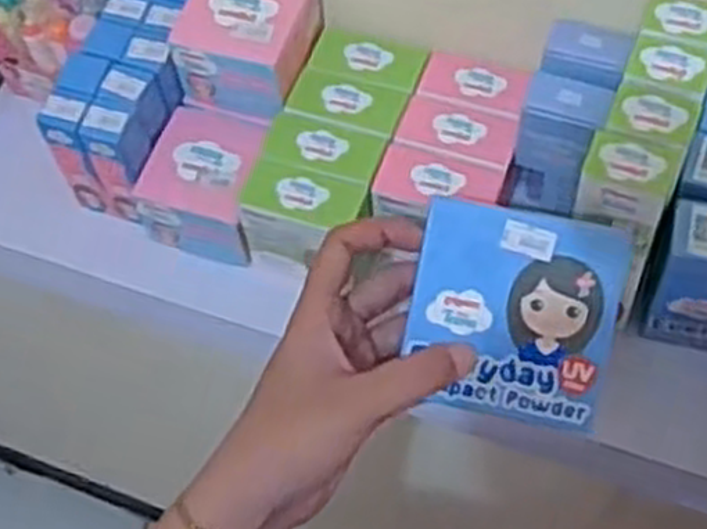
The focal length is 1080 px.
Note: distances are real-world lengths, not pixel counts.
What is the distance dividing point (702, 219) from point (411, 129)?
14.9 centimetres

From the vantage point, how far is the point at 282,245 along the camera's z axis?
57.5 centimetres

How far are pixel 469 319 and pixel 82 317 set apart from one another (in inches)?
49.00

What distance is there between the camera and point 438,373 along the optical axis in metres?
0.446

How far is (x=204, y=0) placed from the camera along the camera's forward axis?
0.560 metres

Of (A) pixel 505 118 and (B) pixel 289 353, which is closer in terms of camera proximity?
(B) pixel 289 353

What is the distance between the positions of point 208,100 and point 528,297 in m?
0.222

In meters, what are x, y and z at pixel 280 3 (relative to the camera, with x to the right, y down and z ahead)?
(-0.037, -0.134, 0.554)

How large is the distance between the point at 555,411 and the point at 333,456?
0.308ft

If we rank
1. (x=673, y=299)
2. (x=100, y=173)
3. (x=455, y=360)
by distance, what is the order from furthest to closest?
(x=100, y=173)
(x=673, y=299)
(x=455, y=360)

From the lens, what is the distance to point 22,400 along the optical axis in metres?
1.589

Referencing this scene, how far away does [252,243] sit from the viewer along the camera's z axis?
568mm

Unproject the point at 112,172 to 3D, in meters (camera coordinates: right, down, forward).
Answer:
(-0.127, -0.049, 0.566)

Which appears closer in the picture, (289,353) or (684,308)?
(289,353)

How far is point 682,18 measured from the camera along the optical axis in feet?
1.602

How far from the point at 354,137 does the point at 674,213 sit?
161 millimetres

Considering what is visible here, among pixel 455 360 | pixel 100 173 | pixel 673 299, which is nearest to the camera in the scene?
pixel 455 360

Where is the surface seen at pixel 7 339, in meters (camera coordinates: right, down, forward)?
(-0.506, 0.110, 1.567)

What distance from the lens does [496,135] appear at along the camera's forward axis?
0.545 meters

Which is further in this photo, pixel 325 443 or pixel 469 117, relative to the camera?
pixel 469 117

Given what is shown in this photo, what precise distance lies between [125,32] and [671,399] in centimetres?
33.9

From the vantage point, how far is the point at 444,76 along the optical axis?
56.6 centimetres

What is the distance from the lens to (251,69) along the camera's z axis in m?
0.543
